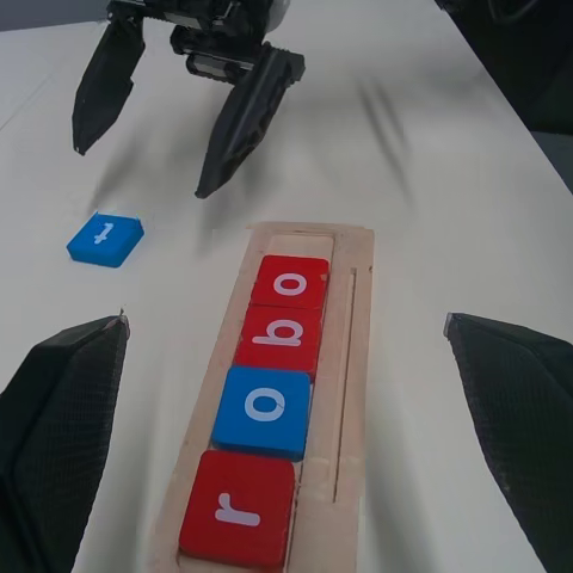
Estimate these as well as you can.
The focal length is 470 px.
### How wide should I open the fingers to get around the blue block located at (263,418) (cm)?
About 2.7 cm across.

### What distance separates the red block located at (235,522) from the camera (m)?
That's 0.120 m.

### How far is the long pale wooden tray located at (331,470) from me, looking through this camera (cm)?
Depth: 13.2 cm.

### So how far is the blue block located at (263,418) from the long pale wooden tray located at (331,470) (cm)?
approx 2.4 cm

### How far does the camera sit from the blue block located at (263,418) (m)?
0.140 m.

